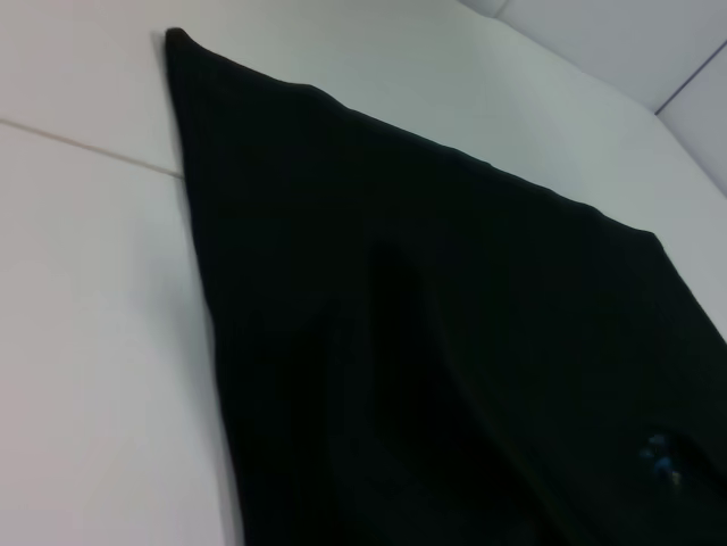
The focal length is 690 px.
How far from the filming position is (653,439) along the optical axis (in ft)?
1.48

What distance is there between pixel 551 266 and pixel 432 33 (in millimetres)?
366

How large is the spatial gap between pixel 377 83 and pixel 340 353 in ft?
1.11

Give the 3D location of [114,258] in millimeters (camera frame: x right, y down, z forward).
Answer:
(-103, -8, 296)

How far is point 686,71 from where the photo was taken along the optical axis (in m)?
1.16

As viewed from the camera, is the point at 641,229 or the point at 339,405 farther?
the point at 641,229

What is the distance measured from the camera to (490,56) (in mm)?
861

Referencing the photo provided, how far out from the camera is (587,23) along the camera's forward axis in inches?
41.31

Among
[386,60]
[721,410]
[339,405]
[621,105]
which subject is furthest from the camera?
[621,105]

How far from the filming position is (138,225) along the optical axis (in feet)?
1.04

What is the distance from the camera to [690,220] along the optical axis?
0.87m

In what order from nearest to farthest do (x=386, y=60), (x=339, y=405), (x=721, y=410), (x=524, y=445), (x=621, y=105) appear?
1. (x=339, y=405)
2. (x=524, y=445)
3. (x=721, y=410)
4. (x=386, y=60)
5. (x=621, y=105)

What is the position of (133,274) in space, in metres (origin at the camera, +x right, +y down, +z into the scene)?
(-0.095, -0.001, 0.297)

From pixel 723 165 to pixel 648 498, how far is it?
2.868 ft

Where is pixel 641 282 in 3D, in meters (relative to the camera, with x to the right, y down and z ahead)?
(0.256, 0.004, 0.626)

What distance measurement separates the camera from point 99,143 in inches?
13.34

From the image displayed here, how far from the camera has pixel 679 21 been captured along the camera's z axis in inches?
42.64

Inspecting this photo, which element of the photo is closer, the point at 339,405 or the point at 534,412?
the point at 339,405

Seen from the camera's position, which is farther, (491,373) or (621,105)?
(621,105)

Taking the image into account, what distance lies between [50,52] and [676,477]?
17.21 inches

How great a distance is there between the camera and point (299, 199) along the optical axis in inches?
15.58

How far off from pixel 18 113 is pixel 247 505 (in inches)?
8.22

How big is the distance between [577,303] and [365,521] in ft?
1.06
